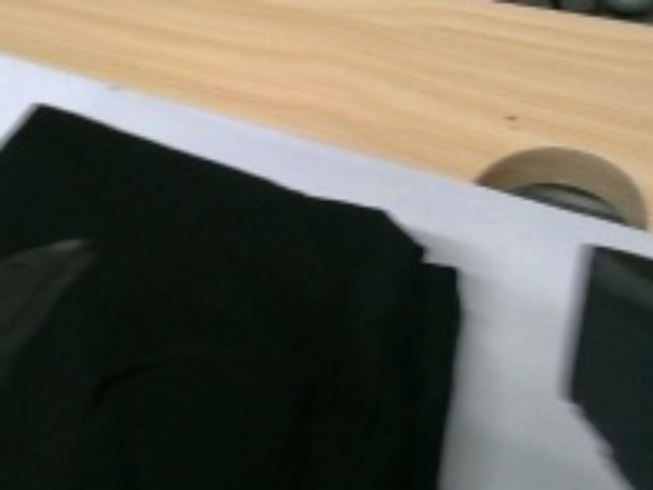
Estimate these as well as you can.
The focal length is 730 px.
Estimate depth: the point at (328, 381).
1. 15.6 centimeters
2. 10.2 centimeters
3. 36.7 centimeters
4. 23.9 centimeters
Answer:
1
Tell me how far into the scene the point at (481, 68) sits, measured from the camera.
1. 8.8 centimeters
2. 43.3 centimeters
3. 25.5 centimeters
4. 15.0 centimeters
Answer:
3
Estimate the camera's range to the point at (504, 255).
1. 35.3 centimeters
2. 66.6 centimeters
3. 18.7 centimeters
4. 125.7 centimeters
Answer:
3
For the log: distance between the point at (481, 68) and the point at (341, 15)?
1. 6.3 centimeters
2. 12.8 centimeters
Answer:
1
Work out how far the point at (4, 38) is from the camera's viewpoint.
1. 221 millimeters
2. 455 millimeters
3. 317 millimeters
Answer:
3
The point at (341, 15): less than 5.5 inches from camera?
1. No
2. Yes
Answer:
1
